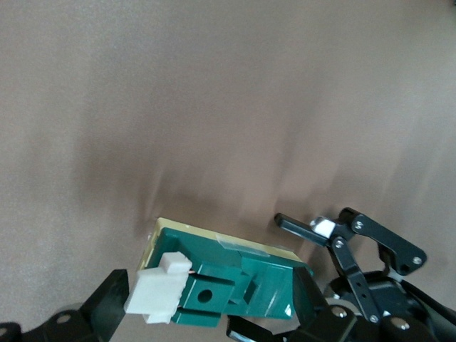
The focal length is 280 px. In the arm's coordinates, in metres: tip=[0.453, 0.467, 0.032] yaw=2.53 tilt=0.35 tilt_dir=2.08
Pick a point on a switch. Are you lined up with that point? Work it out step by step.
Switch: at (234, 281)
Going straight down, the gripper lands at: (211, 272)
Offset right in the image ≈ 0.012 m
Offset up in the image ≈ -0.005 m
Image right, in the arm's axes = (cos(yaw), sin(yaw)) = (cos(2.53), sin(2.53)) = (-0.819, 0.574)
Image up, in the arm's axes = (-sin(yaw), cos(yaw)) = (-0.574, -0.819)
Move = offset right × image right + offset up × image up = 0.012 × (-0.819, 0.574) + (-0.005) × (-0.574, -0.819) = (-0.007, 0.011) m
Goal = tip + move = (0.453, 0.467) + (-0.007, 0.011) = (0.446, 0.478) m
Distance to move = √((-0.007)² + 0.011²) = 0.013 m
Lined up (within 0.02 m)? 0.013 < 0.02, so yes
